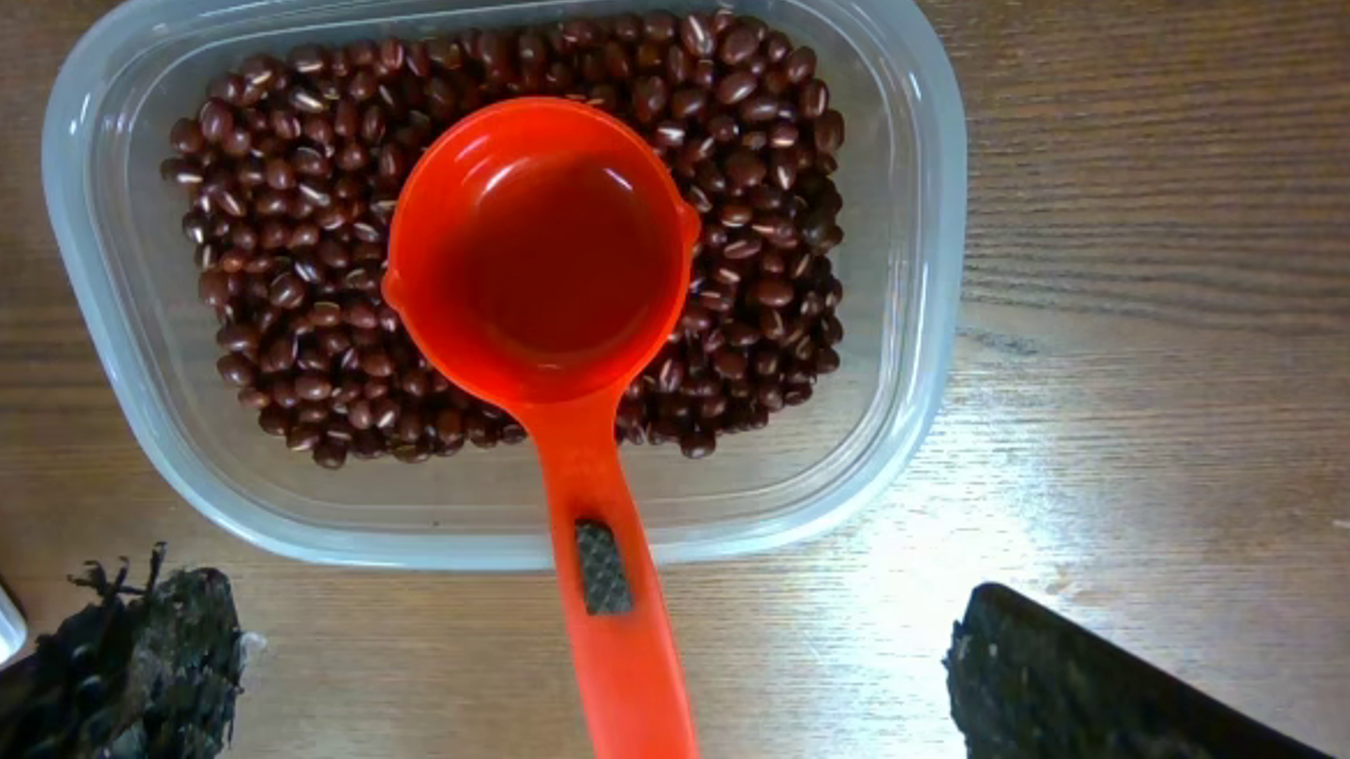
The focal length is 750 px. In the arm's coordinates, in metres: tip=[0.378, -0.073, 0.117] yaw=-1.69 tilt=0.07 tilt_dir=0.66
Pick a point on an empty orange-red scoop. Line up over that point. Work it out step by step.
Empty orange-red scoop: pixel (545, 254)
Spot straight below the gripper: (620, 419)
Error right in the image ~ -0.016 m
Error up in the image ~ 0.028 m
Image right, in the arm's axes = (cos(yaw), sin(yaw)) = (cos(-1.69), sin(-1.69)) = (-0.119, -0.993)
Image up, in the arm's axes = (-sin(yaw), cos(yaw)) = (0.993, -0.119)
Move = error right * image right + error up * image up = -0.016 * (-0.119, -0.993) + 0.028 * (0.993, -0.119) = (0.030, 0.013) m
Goal = tip + move = (0.378, -0.073) + (0.030, 0.013) = (0.408, -0.060) m
Distance to move = sqrt(0.030**2 + 0.013**2) = 0.033 m
Lined up before the move (within 0.02 m)? 0.033 >= 0.02, so no
